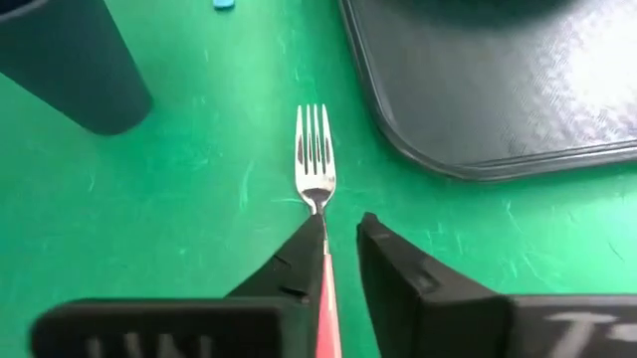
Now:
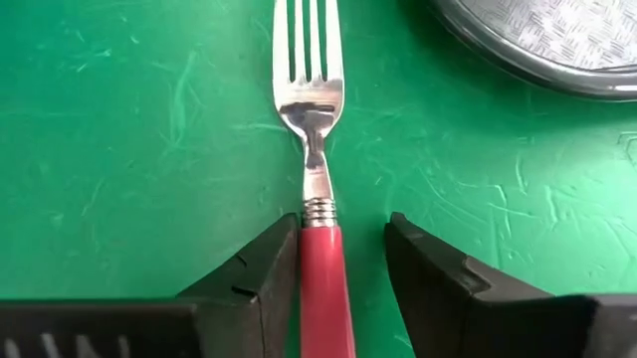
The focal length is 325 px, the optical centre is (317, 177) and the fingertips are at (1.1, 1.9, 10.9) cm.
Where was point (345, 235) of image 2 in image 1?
[334, 265]
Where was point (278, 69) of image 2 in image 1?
[298, 165]
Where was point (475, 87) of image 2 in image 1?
[414, 175]
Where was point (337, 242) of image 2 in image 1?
[329, 266]
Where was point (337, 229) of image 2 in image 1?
[331, 257]
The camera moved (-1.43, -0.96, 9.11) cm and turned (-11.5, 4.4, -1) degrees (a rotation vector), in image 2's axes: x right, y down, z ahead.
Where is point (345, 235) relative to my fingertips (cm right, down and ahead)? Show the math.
Match in image 1: (334, 265)
Lens distortion: small
With the camera's turn undone = (334, 265) rotated by (11.5, -4.4, 1) degrees = (308, 198)
Parallax in x = 308 - 345 = -37 px
Pixels from centre = 308 - 317 = -9 px
Depth = (focal length * move right - pixels from centre * move ahead) / parallax = (325 * (-1.43) - (-9) * 9.11) / (-37) = (-464.75 - (-81.99)) / (-37) = -382.76 / (-37) = 10.3 cm
Right of the camera = (x - centre x) * depth / focal length = (345 - 317) * 10.3 / 325 = 0.9 cm
Down from the camera = (y - centre y) * depth / focal length = (235 - 177) * 10.3 / 325 = 1.8 cm
From the fingertips = (right, down, depth) - fingertips = (0.9, 1.8, 10.3) - (1.1, 1.9, 10.9) = (-0.2, -0.1, -0.6) cm
Between the fingers? yes
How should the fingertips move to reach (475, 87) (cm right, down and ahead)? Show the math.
Match in image 1: (414, 175)
Lens distortion: small
With the camera's turn undone = (414, 175) rotated by (11.5, -4.4, 1) degrees = (390, 111)
Parallax in x = 390 - 475 = -85 px
Pixels from centre = 390 - 317 = 73 px
Depth = (focal length * move right - pixels from centre * move ahead) / parallax = (325 * (-1.43) - 73 * 9.11) / (-85) = (-464.75 - 665.03) / (-85) = -1129.78 / (-85) = 13.3 cm
Right of the camera = (x - centre x) * depth / focal length = (475 - 317) * 13.3 / 325 = 6.5 cm
Down from the camera = (y - centre y) * depth / focal length = (87 - 177) * 13.3 / 325 = -3.7 cm
From the fingertips = (right, down, depth) - fingertips = (6.5, -3.7, 13.3) - (1.1, 1.9, 10.9) = (5.4, -5.6, 2.4) cm
Between the fingers? no
